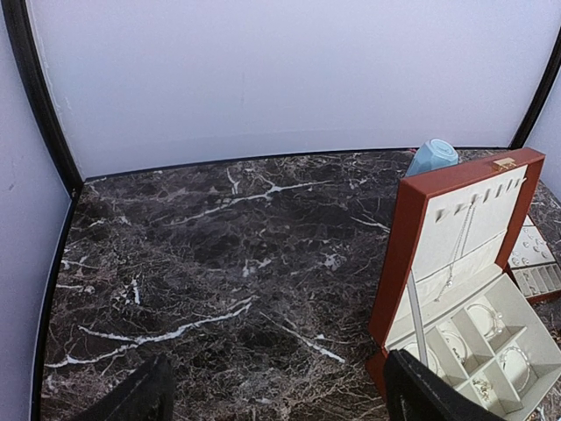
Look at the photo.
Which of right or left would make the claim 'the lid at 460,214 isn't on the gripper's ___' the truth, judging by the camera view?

left

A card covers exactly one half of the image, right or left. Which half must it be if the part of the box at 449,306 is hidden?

right

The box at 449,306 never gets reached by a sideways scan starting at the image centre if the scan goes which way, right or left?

left

